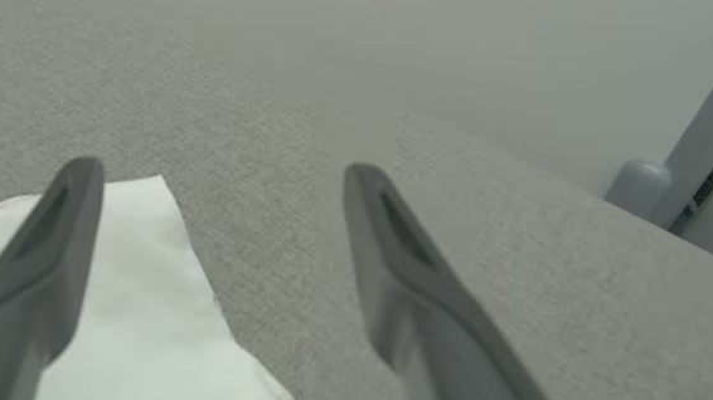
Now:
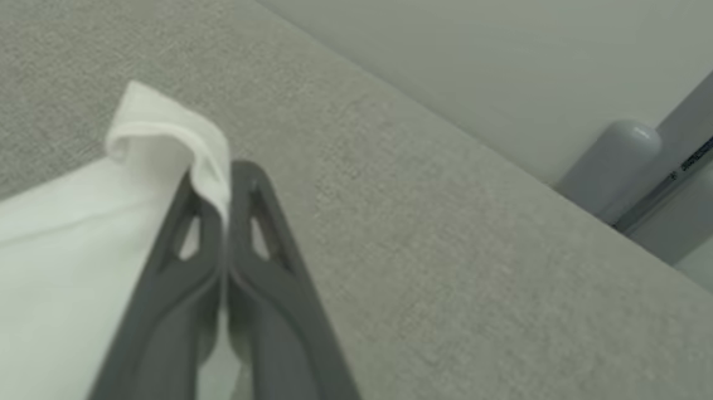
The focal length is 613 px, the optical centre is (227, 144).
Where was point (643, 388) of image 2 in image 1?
[654, 289]
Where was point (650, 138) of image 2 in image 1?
[661, 173]
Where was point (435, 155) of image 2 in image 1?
[471, 148]
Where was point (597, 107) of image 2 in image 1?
[609, 150]
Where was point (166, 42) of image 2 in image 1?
[256, 76]
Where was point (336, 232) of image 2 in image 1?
[403, 189]
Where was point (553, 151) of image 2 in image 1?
[577, 195]
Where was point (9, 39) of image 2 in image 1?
[142, 74]
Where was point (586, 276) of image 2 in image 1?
[601, 223]
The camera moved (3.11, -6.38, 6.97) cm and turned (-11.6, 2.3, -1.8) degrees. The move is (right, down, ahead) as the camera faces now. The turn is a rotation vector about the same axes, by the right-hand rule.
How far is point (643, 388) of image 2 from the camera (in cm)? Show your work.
Match in image 1: (654, 289)
Lens distortion: too large to triangulate
Depth: about 18.9 cm
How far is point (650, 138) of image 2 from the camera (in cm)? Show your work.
Match in image 1: (661, 173)
Lens distortion: too large to triangulate
Depth: about 43.7 cm
